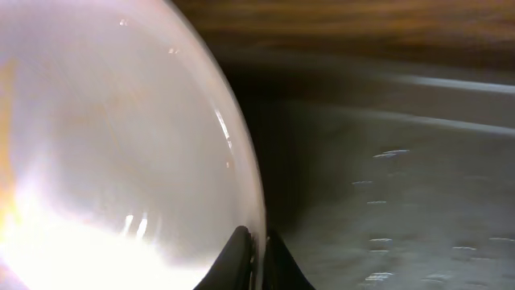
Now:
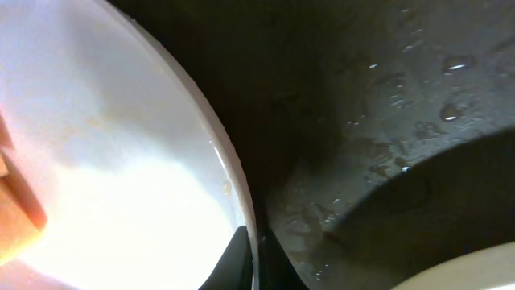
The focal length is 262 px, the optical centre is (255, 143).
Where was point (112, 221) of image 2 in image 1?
out of view
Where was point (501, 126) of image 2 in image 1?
out of view
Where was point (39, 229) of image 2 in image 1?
out of view
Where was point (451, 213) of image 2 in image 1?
out of view
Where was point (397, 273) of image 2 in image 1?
out of view
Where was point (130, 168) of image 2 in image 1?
out of view
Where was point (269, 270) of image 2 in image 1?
on the gripper
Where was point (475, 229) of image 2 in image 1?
out of view
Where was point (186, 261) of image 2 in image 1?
out of view
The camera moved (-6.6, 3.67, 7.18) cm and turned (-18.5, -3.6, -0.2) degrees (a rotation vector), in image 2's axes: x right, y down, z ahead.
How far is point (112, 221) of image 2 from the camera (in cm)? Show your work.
Match in image 1: out of view, so can't triangulate
Depth: about 12.0 cm
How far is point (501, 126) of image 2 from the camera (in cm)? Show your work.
Match in image 1: out of view, so can't triangulate
Depth: about 6.5 cm
